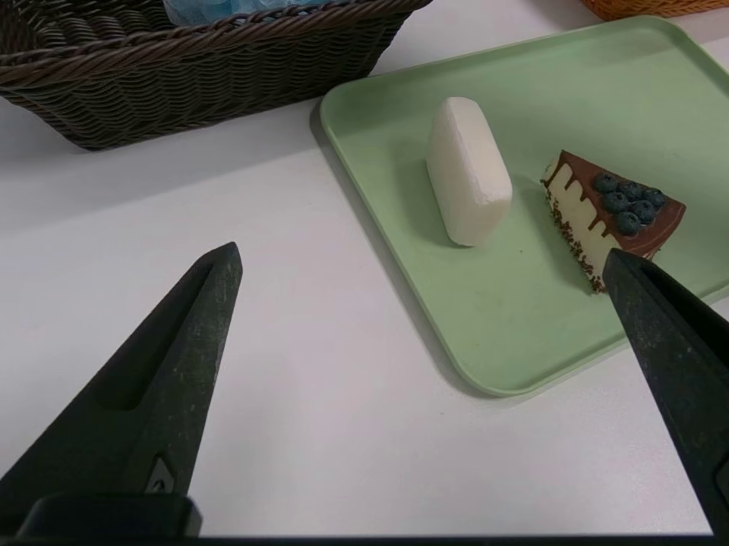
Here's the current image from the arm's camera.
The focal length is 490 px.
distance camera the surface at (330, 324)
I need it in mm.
It's roughly 303mm from the lens.
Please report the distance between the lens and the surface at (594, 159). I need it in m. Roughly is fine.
Depth: 0.39m.
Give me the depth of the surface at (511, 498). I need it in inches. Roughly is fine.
The camera is 10in from the surface at (511, 498).
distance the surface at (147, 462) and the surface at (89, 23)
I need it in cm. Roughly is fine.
I'd say 44cm.
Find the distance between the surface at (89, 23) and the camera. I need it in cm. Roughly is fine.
I'd estimate 40cm.
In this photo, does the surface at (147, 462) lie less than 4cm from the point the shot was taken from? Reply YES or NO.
NO.
